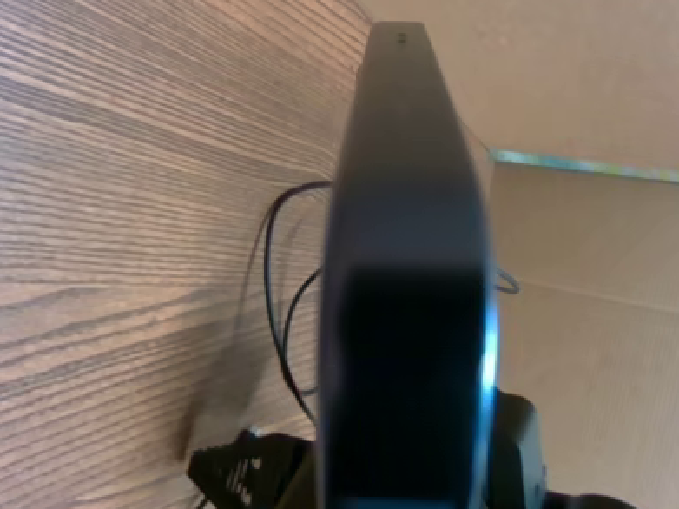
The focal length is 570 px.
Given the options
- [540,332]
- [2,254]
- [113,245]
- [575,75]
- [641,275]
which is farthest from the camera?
[540,332]

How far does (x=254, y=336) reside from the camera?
44.2cm

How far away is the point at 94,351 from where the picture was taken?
31.1 centimetres

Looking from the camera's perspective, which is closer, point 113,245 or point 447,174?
point 447,174

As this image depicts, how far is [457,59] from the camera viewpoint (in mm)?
597

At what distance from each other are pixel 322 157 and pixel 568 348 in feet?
2.236

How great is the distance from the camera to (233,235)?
39.9cm

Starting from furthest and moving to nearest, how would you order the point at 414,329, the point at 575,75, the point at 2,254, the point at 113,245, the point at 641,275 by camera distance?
the point at 641,275 → the point at 575,75 → the point at 113,245 → the point at 2,254 → the point at 414,329

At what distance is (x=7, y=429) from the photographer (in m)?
0.273

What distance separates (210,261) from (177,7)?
0.157 meters

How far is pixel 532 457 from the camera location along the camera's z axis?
0.279m

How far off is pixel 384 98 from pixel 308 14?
0.386 meters

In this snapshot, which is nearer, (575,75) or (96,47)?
(96,47)

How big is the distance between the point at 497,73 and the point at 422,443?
2.057 feet

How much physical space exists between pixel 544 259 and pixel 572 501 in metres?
0.724

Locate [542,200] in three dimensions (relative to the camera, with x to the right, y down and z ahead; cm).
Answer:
(36.6, -9.7, 100.3)

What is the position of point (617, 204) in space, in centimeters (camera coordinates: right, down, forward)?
(47.5, -8.6, 94.6)

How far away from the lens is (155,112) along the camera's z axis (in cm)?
31.9

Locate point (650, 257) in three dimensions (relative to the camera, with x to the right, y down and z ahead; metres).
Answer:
(0.517, 0.006, 0.917)

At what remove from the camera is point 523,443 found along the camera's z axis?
10.79 inches

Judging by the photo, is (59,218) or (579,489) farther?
(579,489)

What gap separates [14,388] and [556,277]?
89.3cm

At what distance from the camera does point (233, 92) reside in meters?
0.373
